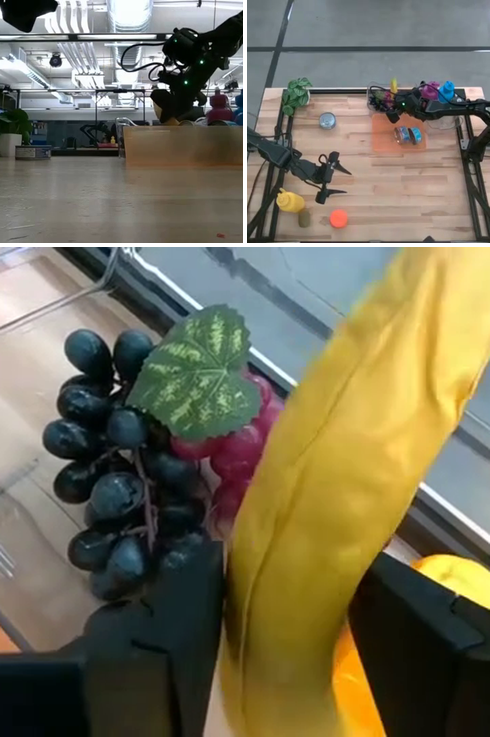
Query: distance left right from fingers to the yellow banana located at (362,438)? Say it as you would aloud.
Result: Right by one centimetre.
Query: Estimate depth: the yellow banana located at (362,438). Say it as you would aloud.
Result: Eight centimetres.
